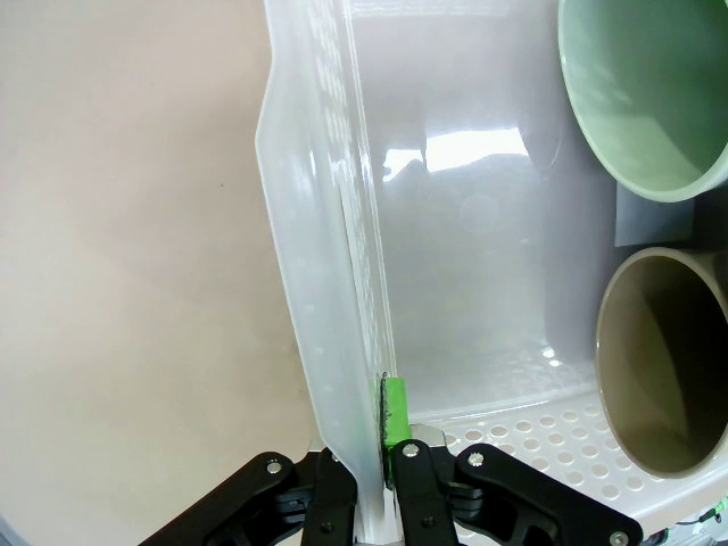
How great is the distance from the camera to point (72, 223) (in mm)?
159

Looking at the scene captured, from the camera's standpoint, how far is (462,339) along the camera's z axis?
198mm

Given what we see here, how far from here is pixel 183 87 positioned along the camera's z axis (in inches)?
5.48

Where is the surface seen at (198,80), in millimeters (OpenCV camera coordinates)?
(-64, -77, 139)

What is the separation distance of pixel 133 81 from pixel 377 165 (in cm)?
11.1

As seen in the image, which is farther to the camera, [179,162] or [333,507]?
[179,162]

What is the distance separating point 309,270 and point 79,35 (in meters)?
0.162

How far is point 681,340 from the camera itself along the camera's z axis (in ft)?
0.533

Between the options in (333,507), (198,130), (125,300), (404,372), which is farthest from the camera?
(404,372)

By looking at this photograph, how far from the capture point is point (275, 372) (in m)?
0.181

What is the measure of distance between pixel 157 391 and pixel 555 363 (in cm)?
20.7

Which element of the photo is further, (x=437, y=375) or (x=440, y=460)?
(x=437, y=375)

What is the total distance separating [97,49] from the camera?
0.431 ft

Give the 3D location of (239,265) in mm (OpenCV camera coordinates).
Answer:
(-51, -6, 164)

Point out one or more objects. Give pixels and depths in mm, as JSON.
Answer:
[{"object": "green cup", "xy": [647, 91], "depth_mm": 142}, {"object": "tan cup", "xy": [667, 364], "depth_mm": 163}]

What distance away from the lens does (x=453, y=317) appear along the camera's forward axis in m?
0.194

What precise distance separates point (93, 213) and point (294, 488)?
147 millimetres

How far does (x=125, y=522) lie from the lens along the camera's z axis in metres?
0.235
